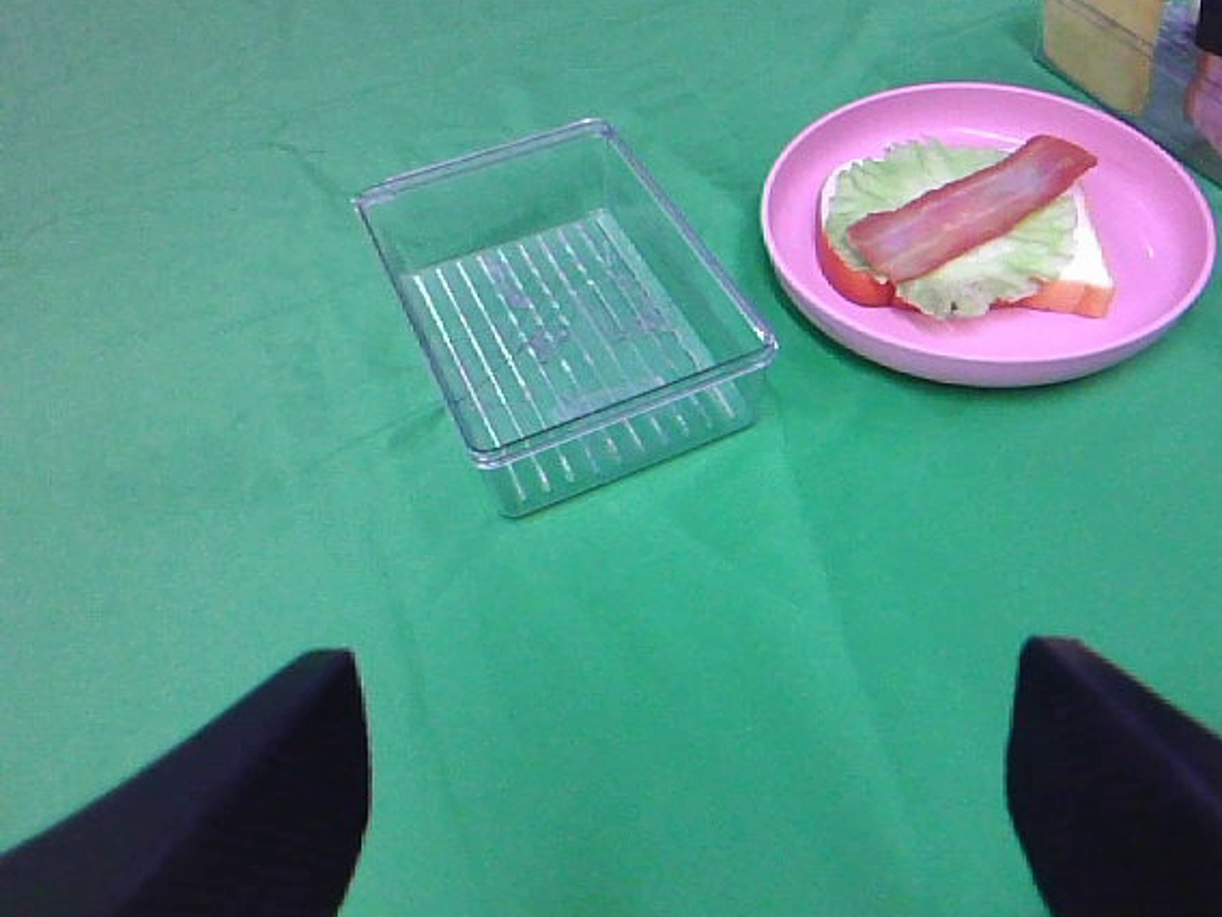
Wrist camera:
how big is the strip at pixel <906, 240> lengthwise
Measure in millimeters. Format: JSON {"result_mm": 124}
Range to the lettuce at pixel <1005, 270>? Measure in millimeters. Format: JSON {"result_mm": 492}
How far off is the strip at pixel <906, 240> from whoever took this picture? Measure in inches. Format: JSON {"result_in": 19.7}
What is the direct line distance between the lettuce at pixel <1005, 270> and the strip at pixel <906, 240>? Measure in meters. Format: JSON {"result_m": 0.047}
